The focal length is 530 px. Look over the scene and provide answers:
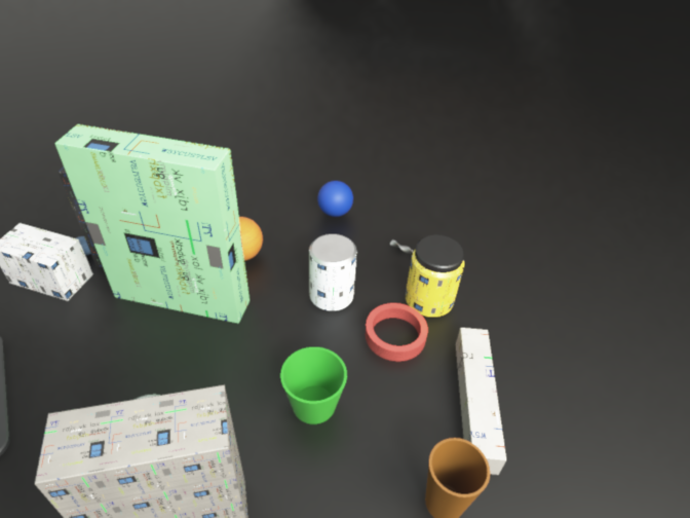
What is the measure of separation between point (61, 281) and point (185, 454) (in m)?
0.51

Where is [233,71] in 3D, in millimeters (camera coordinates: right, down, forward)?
(-317, -533, 1500)

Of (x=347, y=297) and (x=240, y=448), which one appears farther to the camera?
(x=347, y=297)

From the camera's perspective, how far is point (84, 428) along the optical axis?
47.6 centimetres

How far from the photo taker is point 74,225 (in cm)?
100.1

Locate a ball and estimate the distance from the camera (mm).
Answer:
(335, 198), 1002 mm

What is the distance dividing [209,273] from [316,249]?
16.5 cm

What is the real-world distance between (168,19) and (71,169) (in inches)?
50.72

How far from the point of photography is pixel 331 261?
0.80m

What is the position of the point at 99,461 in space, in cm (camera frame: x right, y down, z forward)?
(-21.3, 17.5, 45.4)

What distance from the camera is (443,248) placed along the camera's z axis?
0.82 metres

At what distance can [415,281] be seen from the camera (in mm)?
836

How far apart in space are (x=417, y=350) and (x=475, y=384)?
108mm

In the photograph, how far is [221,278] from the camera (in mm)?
780

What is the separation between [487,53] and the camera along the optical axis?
1.66m

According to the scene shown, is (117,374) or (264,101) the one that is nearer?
(117,374)

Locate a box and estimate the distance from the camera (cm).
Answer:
[42, 261], 81.5 cm

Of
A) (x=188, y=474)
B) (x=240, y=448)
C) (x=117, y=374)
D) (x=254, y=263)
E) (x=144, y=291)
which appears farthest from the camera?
(x=254, y=263)

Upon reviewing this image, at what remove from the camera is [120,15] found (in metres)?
1.77
